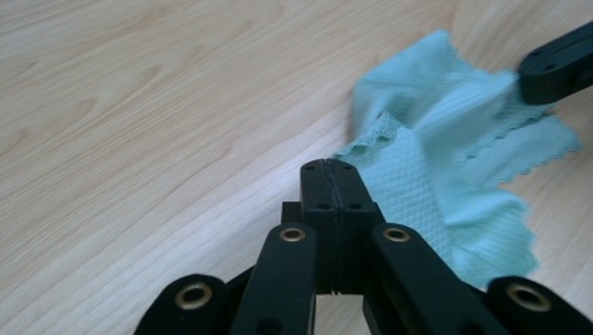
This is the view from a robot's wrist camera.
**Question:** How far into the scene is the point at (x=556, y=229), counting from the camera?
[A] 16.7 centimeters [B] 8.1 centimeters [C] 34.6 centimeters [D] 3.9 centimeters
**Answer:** A

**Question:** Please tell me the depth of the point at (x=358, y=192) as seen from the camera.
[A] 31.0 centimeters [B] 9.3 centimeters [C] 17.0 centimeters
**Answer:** B

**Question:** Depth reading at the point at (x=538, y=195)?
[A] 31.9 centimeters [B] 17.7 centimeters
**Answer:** B

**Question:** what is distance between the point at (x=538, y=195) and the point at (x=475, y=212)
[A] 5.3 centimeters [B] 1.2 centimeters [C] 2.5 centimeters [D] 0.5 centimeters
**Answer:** A

